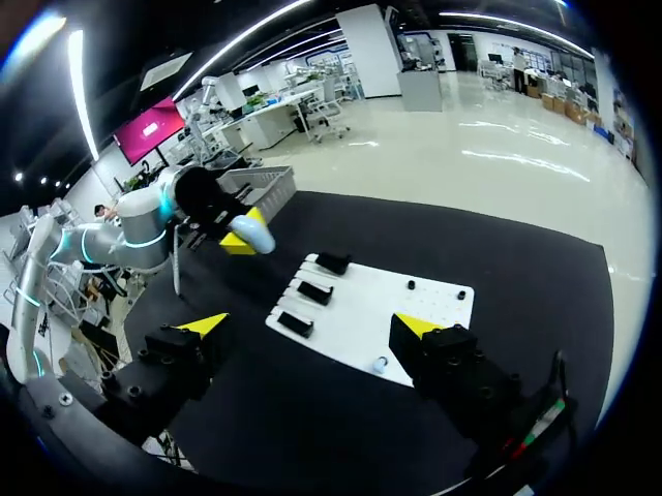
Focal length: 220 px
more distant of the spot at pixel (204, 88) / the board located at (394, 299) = The spot at pixel (204, 88).
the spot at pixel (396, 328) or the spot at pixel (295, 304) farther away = The spot at pixel (295, 304).
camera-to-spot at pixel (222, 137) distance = 365.6 cm.
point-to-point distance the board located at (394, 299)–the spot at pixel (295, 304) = 15.8 cm.
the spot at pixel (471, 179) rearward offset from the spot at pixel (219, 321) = 141.7 cm.
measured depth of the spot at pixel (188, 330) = 7.2 cm.
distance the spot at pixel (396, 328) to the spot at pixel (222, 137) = 454.1 cm.
